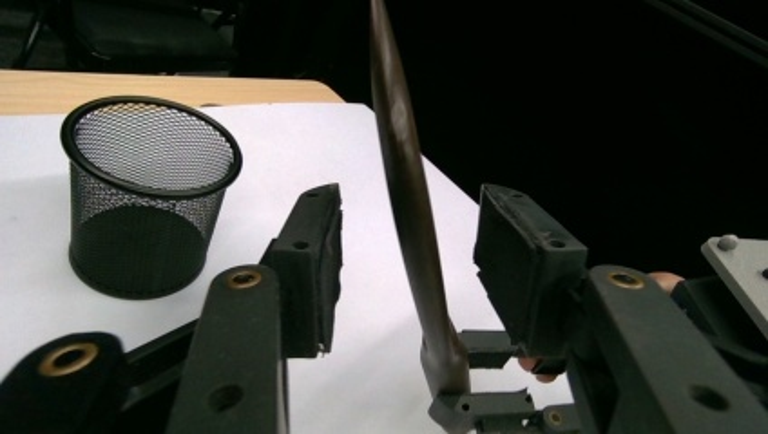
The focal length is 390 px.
Input: Edge to edge, how wide is the cup, in millimetres?
Output: About 85 millimeters
Input: How long is the cup, in millimetres?
Output: About 128 millimeters
